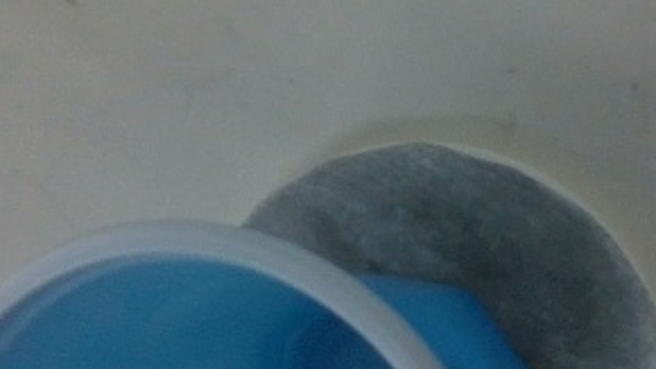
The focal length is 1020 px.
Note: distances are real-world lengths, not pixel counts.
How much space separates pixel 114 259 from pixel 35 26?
4.8cm

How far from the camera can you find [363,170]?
0.598ft

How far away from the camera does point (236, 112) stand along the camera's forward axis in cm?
19.2

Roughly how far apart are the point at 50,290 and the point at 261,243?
0.045m

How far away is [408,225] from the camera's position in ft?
0.592

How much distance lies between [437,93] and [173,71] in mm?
51

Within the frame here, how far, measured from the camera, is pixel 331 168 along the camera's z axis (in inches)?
7.24

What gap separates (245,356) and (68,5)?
0.078 m

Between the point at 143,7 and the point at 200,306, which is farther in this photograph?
the point at 143,7

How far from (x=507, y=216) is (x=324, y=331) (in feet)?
0.124

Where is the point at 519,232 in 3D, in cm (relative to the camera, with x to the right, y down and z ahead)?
(3.3, 0.8, 17.6)

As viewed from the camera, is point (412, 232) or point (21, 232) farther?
point (21, 232)

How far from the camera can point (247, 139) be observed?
0.630 feet

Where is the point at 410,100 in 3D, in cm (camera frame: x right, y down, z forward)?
(1.5, -1.5, 18.3)

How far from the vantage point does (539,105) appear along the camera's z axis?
17.6 centimetres

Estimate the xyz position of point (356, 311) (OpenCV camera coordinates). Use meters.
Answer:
(0.005, 0.020, 0.163)

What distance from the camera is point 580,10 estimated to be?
0.174 meters

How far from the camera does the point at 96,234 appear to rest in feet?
0.658

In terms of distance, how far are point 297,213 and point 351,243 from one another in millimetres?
11

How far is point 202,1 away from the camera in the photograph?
0.193 m

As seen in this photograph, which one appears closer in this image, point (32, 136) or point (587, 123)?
point (587, 123)
